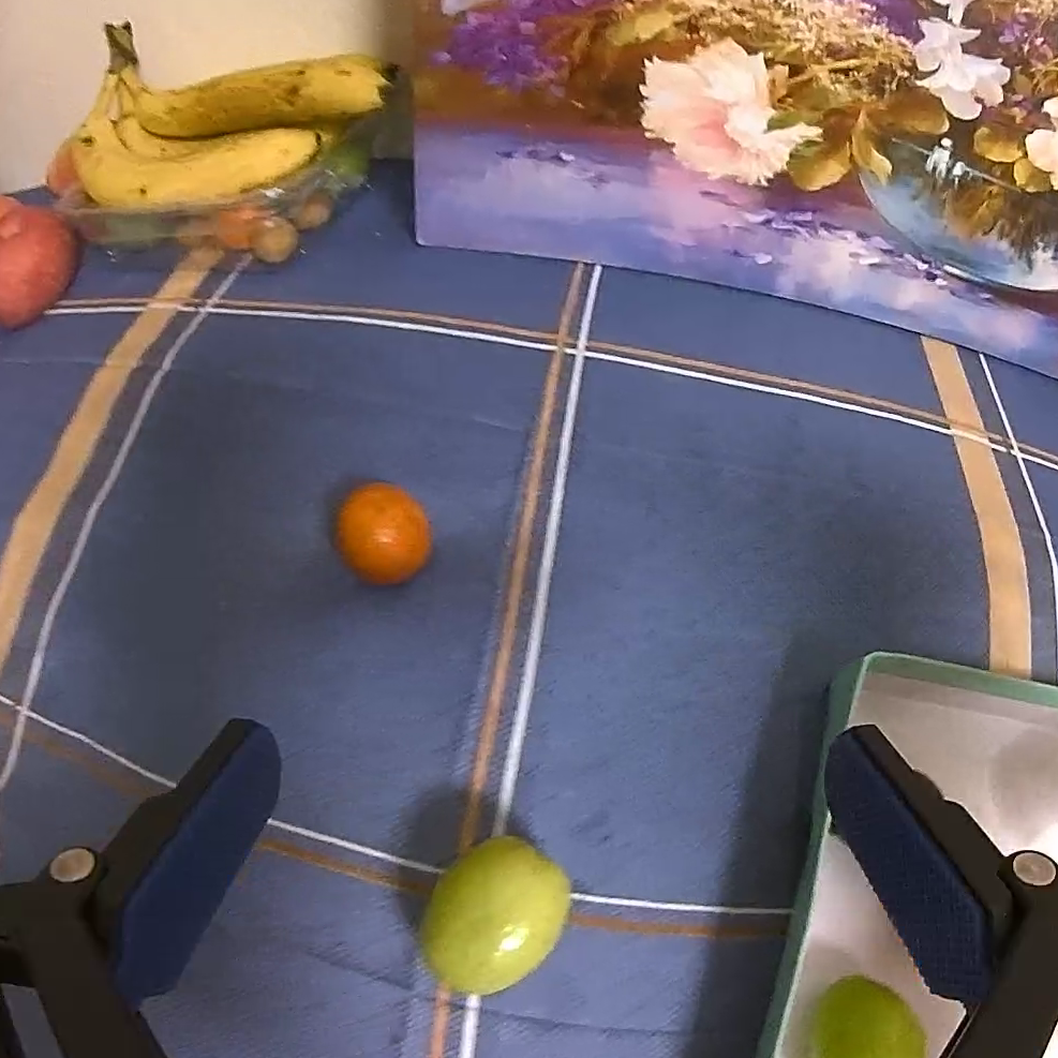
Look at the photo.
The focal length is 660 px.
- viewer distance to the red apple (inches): 11
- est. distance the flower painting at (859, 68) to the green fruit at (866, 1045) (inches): 15
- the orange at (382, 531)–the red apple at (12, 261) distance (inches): 12
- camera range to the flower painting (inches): 9
